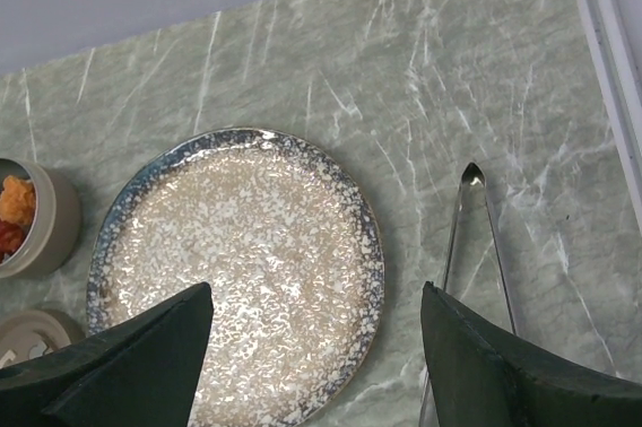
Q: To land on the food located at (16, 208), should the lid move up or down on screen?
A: up
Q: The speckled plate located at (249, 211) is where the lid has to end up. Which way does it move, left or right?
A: right
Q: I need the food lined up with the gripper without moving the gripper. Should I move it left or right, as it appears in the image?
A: right
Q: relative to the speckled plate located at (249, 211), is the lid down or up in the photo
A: down
